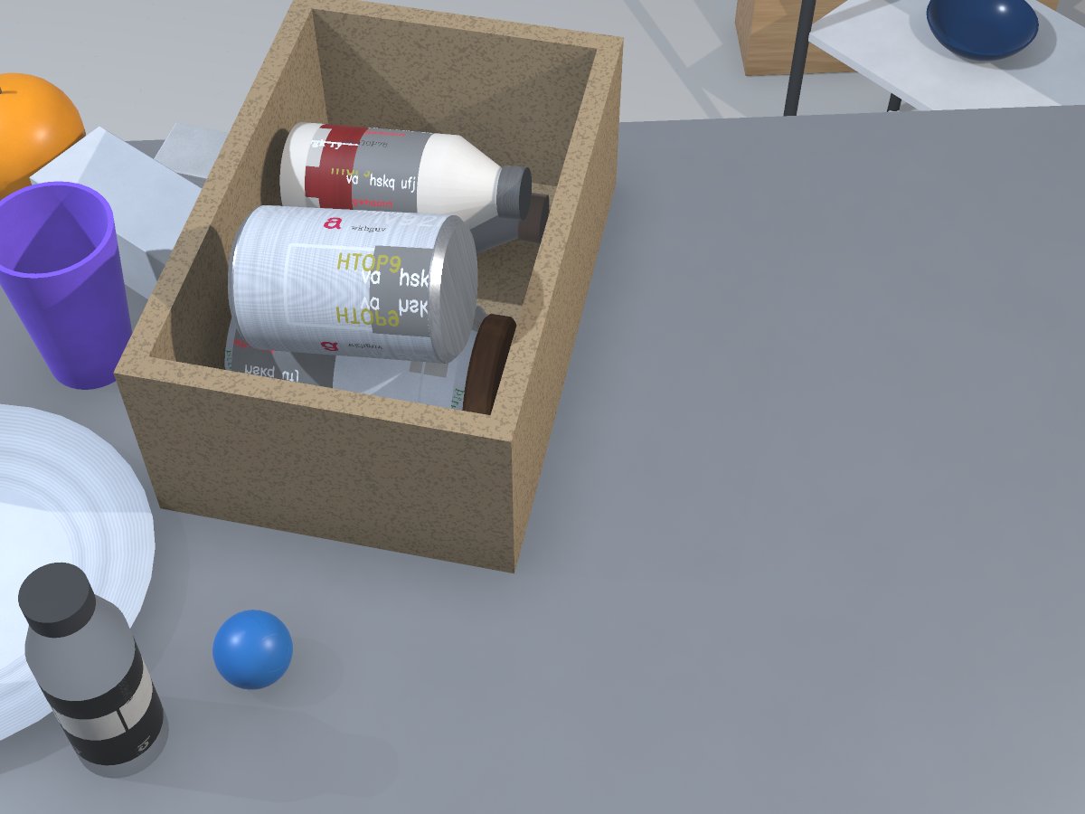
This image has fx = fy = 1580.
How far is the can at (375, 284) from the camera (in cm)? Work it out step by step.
Physical span: about 12.5 cm
Edges: (227, 277), (477, 290)
Apparent span = sqrt((477 - 227)^2 + (290 - 277)^2) = 250 px
Depth = focal length * physical span / apparent span = 1580 * 12.5 / 250 = 79.0 cm
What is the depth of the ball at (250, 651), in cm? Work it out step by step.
Physical span: about 3.9 cm
Edges: (224, 678), (281, 621)
Apparent span = sqrt((281 - 224)^2 + (678 - 621)^2) = 81 px
Depth = focal length * physical span / apparent span = 1580 * 3.9 / 81 = 76.1 cm
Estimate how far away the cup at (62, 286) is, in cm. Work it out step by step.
Physical span: about 12.2 cm
Edges: (45, 182), (79, 389)
Apparent span = sqrt((79 - 45)^2 + (389 - 182)^2) = 210 px
Depth = focal length * physical span / apparent span = 1580 * 12.2 / 210 = 91.8 cm
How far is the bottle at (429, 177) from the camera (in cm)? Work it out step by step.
Physical span: about 14.2 cm
Edges: (282, 159), (530, 190)
Apparent span = sqrt((530 - 282)^2 + (190 - 159)^2) = 250 px
Depth = focal length * physical span / apparent span = 1580 * 14.2 / 250 = 89.7 cm
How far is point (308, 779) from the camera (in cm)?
77.2
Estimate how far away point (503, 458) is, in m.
0.760
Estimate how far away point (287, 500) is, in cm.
83.3
